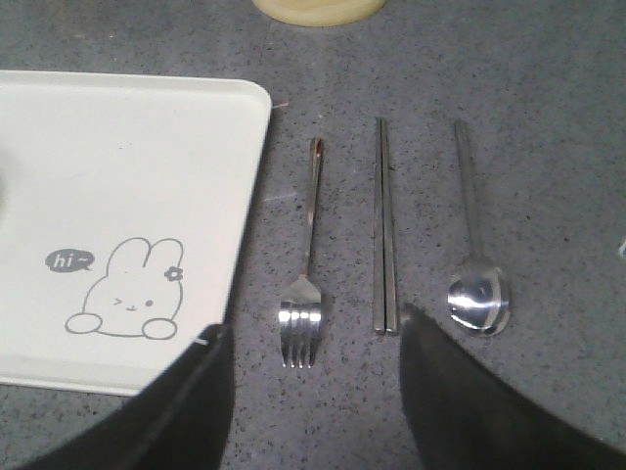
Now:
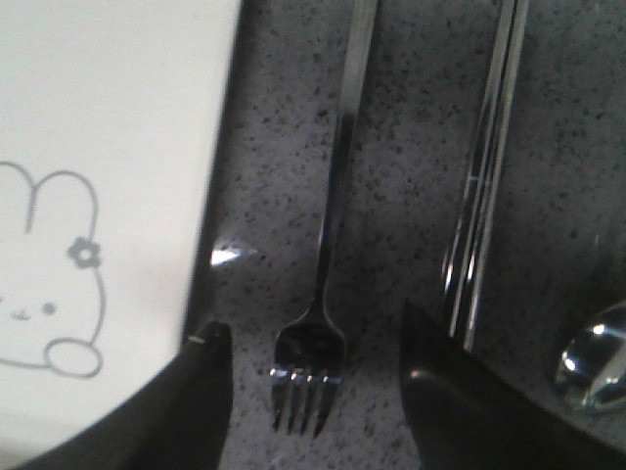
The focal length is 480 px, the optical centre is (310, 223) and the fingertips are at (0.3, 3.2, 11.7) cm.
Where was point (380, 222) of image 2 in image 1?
[335, 248]
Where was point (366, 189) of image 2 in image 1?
[325, 235]
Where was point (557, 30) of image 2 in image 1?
[404, 169]
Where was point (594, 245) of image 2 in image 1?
[451, 249]
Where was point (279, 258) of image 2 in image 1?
[281, 269]
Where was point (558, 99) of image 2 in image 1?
[412, 192]
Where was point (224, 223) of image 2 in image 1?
[250, 256]
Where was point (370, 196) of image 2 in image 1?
[327, 237]
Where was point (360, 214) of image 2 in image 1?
[323, 246]
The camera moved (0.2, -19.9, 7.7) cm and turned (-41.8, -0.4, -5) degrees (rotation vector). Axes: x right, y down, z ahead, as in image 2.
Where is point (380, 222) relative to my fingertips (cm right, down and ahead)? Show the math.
In image 1: (335, 248)
Lens distortion: small
Without the rotation = (335, 248) rotated by (41.8, 0.4, 5) degrees = (362, -159)
Disparity in y = -159 - 222 = -381 px
Pixels from centre = -159 - 223 = -382 px
Depth = (focal length * move down - pixels from centre * move ahead) / disparity = (480 * (-19.9) - (-382) * 7.7) / (-381) = (-9552 - (-2941.4)) / (-381) = -6610.6 / (-381) = 17.4 cm
Right of the camera = (x - centre x) * depth / focal length = (380 - 310) * 17.4 / 480 = 2.5 cm
Down from the camera = (y - centre y) * depth / focal length = (222 - 223) * 17.4 / 480 = 0.0 cm
Offset = (right, down, depth) - fingertips = (2.5, 0.0, 17.4) - (0.3, 3.2, 11.7) = (2.2, -3.2, 5.7) cm
If I closed now, would that point be between the fingertips? no
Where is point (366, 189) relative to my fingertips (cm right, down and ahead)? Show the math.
In image 1: (325, 235)
Lens distortion: small
Without the rotation = (325, 235) rotated by (41.8, 0.4, 5) degrees = (352, -182)
Disparity in y = -182 - 189 = -371 px
Pixels from centre = -182 - 223 = -405 px
Depth = (focal length * move down - pixels from centre * move ahead) / disparity = (480 * (-19.9) - (-405) * 7.7) / (-371) = (-9552 - (-3118.5)) / (-371) = -6433.5 / (-371) = 17.3 cm
Right of the camera = (x - centre x) * depth / focal length = (366 - 310) * 17.3 / 480 = 2.0 cm
Down from the camera = (y - centre y) * depth / focal length = (189 - 223) * 17.3 / 480 = -1.2 cm
Offset = (right, down, depth) - fingertips = (2.0, -1.2, 17.3) - (0.3, 3.2, 11.7) = (1.7, -4.4, 5.6) cm
If I closed now, would that point be between the fingertips? no
